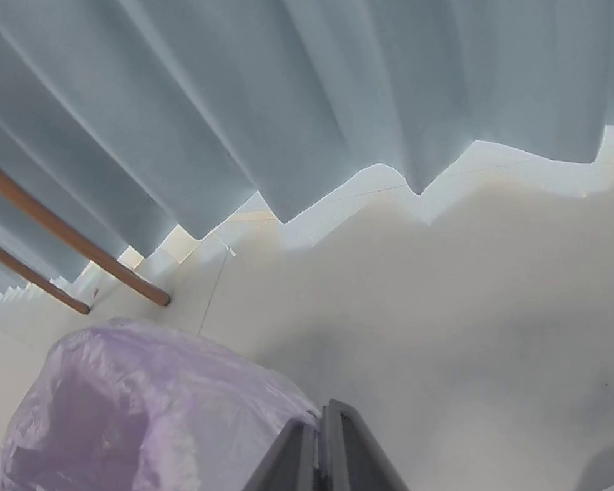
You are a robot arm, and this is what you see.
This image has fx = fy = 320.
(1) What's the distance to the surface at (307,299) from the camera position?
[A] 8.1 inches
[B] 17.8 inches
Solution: B
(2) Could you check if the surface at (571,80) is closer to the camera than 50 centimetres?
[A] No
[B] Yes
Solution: B
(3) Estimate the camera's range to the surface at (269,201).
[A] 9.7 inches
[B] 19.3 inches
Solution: B
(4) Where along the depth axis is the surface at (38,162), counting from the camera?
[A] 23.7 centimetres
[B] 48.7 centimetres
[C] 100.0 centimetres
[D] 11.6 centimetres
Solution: B
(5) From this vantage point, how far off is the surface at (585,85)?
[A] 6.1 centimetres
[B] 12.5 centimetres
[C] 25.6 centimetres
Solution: C
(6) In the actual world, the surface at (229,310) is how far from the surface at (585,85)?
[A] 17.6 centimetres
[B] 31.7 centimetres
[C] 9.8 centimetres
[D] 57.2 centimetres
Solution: D
